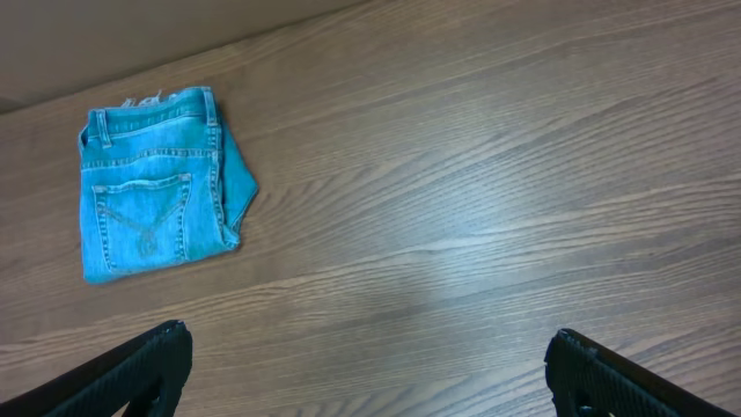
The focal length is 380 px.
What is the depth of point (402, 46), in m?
0.541
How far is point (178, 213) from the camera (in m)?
0.497
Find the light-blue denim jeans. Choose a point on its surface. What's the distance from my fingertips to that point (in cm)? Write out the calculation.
Where the fingertips would meet: pixel (368, 342), depth ≈ 9.5 cm
Light-blue denim jeans: pixel (151, 184), depth ≈ 49.1 cm
Ahead = object depth - fingertip depth = 49.1 - 9.5 = 39.6 cm
Right of the fingertips ≈ -28.9 cm
Down from the fingertips ≈ -6.6 cm
Distance = √(ahead² + right² + down²) = √(39.6² + (-28.9)² + (-6.6)²) = 49.5 cm
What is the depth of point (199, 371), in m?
0.495
